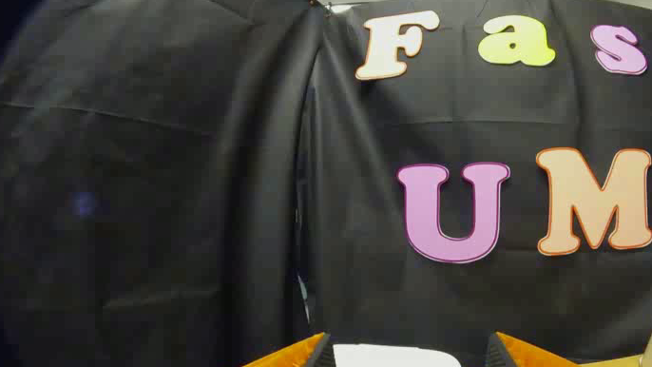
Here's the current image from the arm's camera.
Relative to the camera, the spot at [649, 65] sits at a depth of 0.42m.
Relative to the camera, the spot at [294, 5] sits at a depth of 0.87m.
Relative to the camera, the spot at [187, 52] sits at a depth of 0.56m.
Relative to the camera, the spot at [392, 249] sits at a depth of 0.78m.
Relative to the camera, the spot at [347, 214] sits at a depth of 0.84m.
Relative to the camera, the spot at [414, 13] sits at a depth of 0.86m.
